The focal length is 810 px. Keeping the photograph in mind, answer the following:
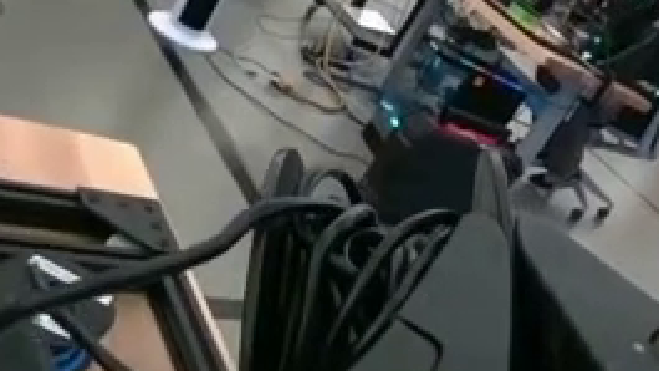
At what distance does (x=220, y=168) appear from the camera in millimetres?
2598

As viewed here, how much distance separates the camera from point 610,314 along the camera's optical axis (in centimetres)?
7.2

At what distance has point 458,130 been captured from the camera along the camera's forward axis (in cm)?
296.8

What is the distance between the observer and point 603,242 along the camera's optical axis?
3812mm

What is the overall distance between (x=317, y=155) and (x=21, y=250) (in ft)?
8.455

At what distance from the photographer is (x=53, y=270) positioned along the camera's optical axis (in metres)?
0.470

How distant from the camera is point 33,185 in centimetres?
55.6

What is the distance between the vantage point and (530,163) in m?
3.311

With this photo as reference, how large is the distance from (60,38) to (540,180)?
207.0cm

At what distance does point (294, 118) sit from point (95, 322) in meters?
2.818

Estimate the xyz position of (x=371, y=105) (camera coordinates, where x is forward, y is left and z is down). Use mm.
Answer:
(3836, -214, -387)

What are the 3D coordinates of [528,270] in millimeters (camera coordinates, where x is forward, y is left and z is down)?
(84, -21, 9)

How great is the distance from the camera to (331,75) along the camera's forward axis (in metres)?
3.829

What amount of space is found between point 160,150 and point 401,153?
809 mm

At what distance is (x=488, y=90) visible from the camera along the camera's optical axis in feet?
10.429

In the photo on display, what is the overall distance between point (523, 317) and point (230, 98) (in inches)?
120.26

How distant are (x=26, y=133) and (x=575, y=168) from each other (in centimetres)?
312.9

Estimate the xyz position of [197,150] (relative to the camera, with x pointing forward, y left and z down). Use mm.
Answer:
(2617, 408, -117)
